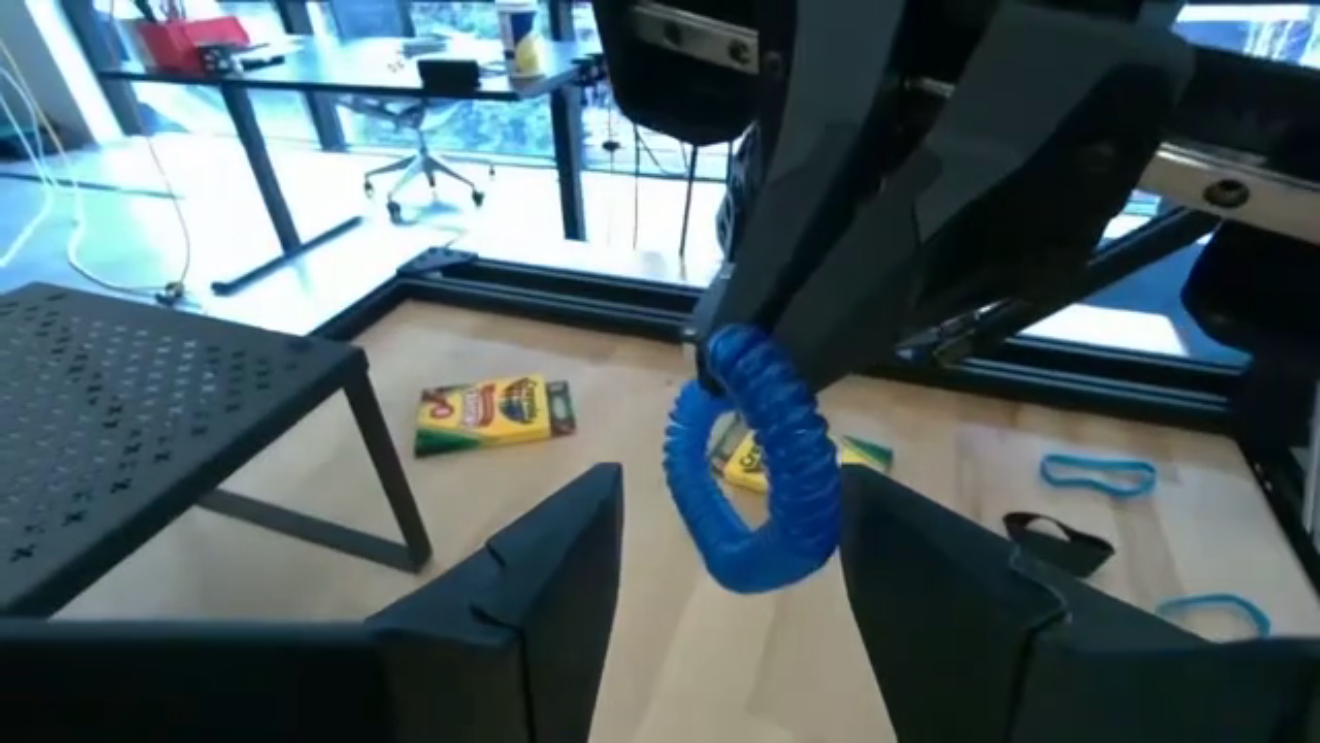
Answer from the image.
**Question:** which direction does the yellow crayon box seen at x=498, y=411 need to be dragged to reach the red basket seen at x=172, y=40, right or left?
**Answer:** left

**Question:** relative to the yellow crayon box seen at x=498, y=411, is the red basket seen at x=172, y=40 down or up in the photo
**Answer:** up

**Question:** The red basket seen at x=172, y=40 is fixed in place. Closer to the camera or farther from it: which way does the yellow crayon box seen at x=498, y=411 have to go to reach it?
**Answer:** farther

